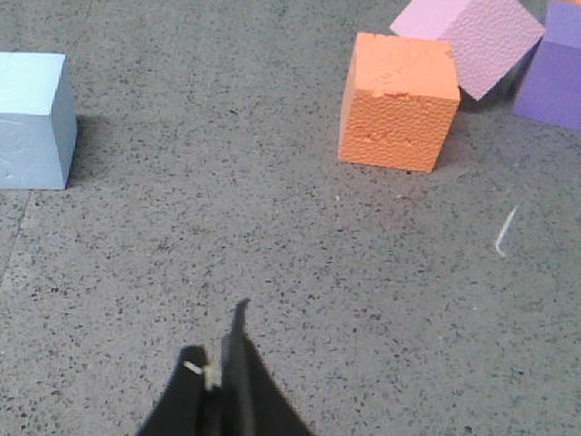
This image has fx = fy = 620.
Based on the hand-eye camera, up or down to aim at the block at (463, 8)? -> Up.
left or right to line up w/ the block at (463, 8)? -> Right.
Estimate how far from the lens the block at (463, 8) is. -> 0.391 m.
